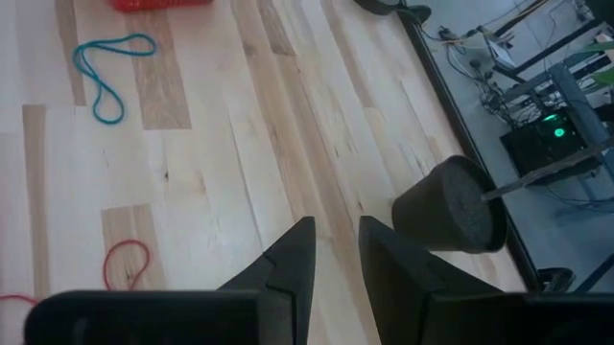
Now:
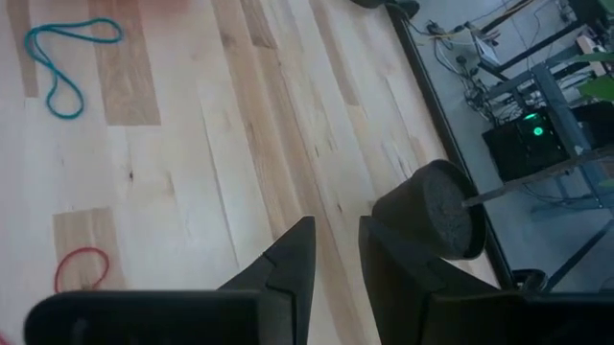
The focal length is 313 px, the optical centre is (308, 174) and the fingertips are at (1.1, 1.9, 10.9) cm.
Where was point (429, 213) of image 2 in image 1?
[449, 208]
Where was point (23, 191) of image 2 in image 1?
[75, 188]
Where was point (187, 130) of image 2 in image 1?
[215, 133]
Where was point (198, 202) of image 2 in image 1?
[227, 200]
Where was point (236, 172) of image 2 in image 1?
[261, 173]
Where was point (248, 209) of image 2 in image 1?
[274, 207]
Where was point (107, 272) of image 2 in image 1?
[148, 263]
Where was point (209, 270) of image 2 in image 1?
[238, 264]
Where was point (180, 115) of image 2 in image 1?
[209, 119]
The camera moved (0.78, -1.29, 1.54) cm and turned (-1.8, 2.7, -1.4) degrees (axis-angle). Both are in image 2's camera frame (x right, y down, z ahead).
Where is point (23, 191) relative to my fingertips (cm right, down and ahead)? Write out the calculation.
In image 1: (75, 188)
Lens distortion: small
With the camera's turn undone = (75, 188) rotated by (1.8, -2.7, 1.4) degrees = (51, 172)
Shift in x = 51 - 23 = 28 px
Pixels from centre = 51 - 308 = -257 px
Depth = (focal length * move right - pixels from centre * move ahead) / shift = (313 * 0.78 - (-257) * 1.54) / 28 = (244.14 - (-395.78)) / 28 = 639.92 / 28 = 22.9 cm
Right of the camera ~ -21.2 cm
Down from the camera ~ 1.2 cm
Offset = (right, down, depth) - fingertips = (-21.2, 1.2, 22.9) - (1.1, 1.9, 10.9) = (-22.3, -0.7, 12.0) cm
If I closed now, would that point be between the fingertips? no
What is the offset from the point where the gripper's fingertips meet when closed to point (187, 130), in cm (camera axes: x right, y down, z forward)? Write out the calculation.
In image 1: (215, 133)
Lens distortion: small, but the shift is too small to rely on once the turn is undone
Depth ~ 31.7 cm
Right of the camera ~ -12.4 cm
Down from the camera ~ -4.5 cm
Offset = (right, down, depth) - fingertips = (-12.4, -4.5, 31.7) - (1.1, 1.9, 10.9) = (-13.5, -6.4, 20.8) cm
If I closed now, would that point be between the fingertips? no
